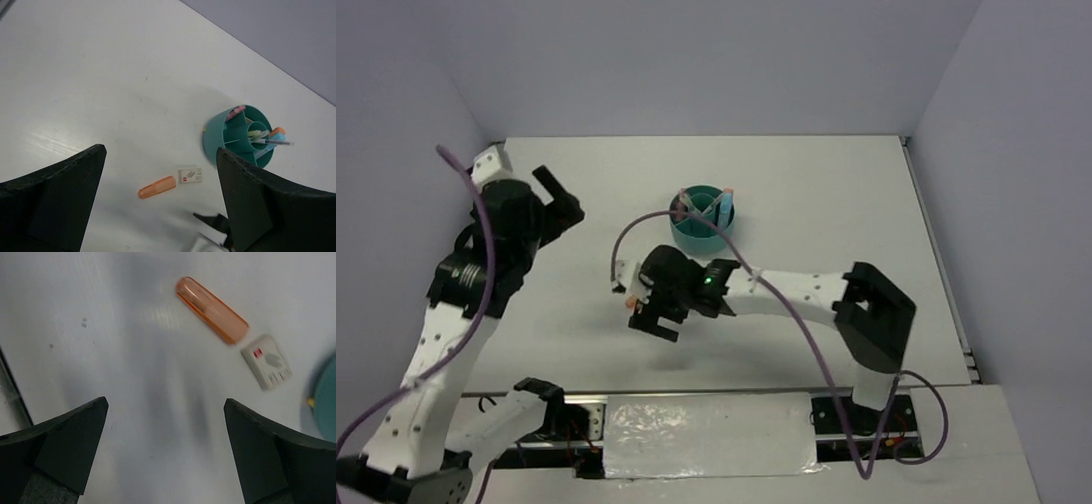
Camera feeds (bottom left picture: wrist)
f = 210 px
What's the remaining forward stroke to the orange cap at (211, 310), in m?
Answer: About 0.098 metres, forward only.
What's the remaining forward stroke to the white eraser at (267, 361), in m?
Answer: About 0.070 metres, forward only.
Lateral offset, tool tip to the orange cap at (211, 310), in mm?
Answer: That's 44 millimetres to the right.
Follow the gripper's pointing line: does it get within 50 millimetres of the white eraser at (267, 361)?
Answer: No
